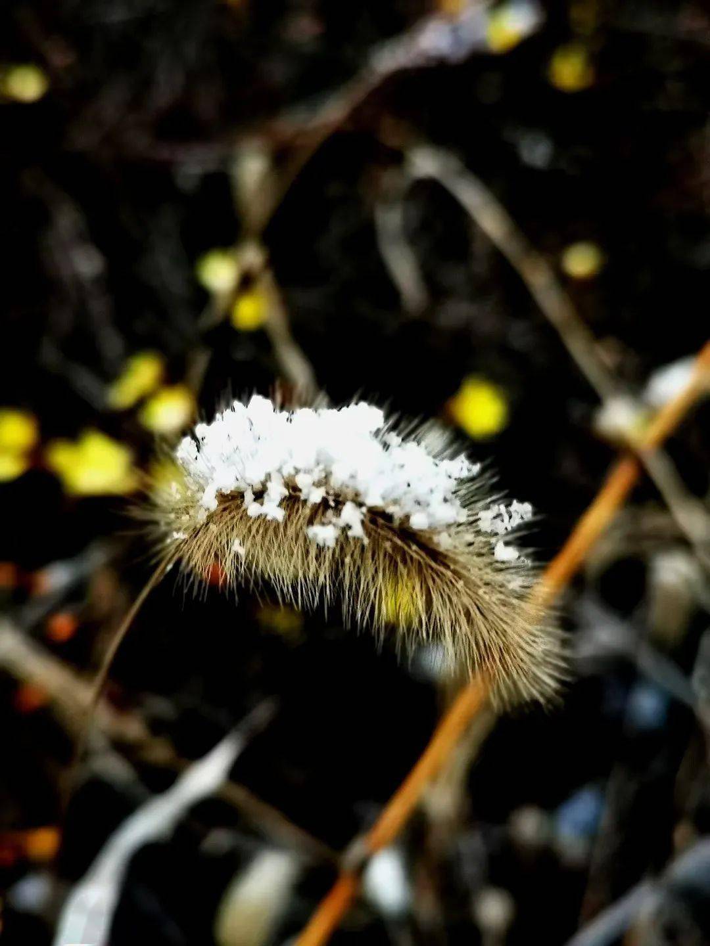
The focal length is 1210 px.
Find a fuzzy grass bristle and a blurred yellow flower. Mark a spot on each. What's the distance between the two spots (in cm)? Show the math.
Fuzzy grass bristle: at (361, 533), depth: about 11.1 cm
Blurred yellow flower: at (92, 464), depth: about 20.7 cm
Offset across the image: about 4.6 cm
Depth offset = 20.7 - 11.1 = 9.6 cm
Total distance = sqrt(offset across the image^2 + depth offset^2) = sqrt(4.6^2 + 9.6^2) = 10.6 cm
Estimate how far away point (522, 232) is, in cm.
22.5
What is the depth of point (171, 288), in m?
0.221
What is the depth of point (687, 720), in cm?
19.5
